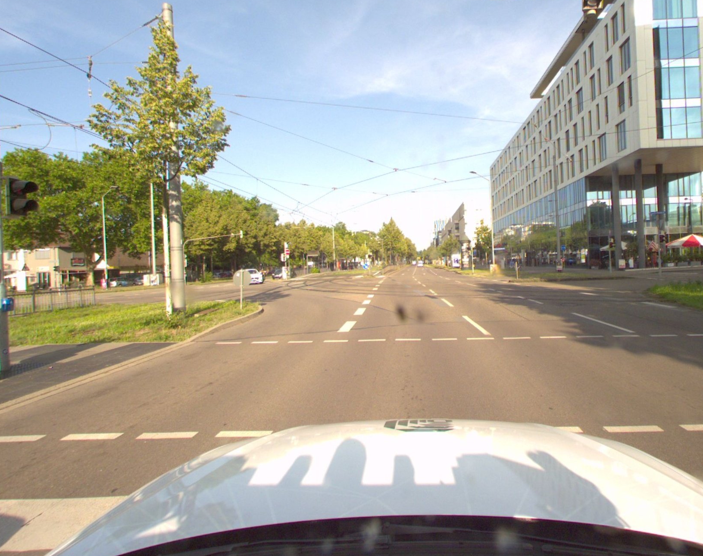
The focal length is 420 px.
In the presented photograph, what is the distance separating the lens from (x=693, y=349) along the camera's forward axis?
601 cm

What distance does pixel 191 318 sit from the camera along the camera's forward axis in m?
12.7

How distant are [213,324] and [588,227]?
4625 cm

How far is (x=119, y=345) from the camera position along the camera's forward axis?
351 inches

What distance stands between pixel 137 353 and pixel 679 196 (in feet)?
181

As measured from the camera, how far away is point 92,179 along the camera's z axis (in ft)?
164

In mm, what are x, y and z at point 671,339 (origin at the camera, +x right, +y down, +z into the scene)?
(5854, 1123, 6908)

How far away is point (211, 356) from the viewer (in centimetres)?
743

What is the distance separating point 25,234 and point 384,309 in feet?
158

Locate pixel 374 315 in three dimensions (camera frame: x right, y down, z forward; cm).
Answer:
(71, 103, 1162)

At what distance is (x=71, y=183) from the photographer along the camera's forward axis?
159 ft

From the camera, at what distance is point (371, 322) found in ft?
34.3

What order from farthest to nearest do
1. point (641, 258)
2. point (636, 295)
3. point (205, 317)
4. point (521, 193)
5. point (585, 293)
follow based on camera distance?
point (521, 193), point (641, 258), point (585, 293), point (636, 295), point (205, 317)

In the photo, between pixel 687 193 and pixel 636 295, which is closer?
pixel 636 295

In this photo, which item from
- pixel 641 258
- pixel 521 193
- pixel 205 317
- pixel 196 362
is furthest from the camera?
pixel 521 193

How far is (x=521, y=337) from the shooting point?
7.57 m

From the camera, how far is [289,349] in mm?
7745

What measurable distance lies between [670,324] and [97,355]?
37.1 ft

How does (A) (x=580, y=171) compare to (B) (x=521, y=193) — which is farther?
(B) (x=521, y=193)

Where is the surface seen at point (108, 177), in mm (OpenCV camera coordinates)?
(-28330, -11867, 54402)

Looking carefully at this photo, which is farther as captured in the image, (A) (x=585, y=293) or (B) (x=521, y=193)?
(B) (x=521, y=193)

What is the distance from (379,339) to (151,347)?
4.21m

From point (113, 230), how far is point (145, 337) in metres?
52.0
